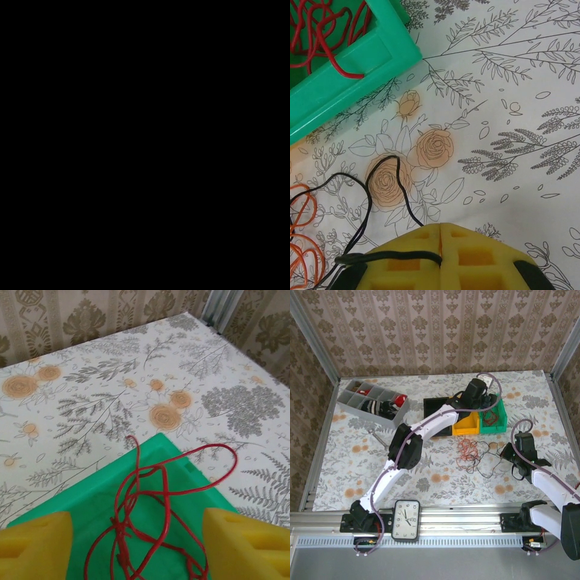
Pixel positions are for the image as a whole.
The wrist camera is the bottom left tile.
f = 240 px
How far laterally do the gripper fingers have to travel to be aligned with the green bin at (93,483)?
Left: 2.6 centimetres.
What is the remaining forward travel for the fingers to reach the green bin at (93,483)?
5.1 centimetres.
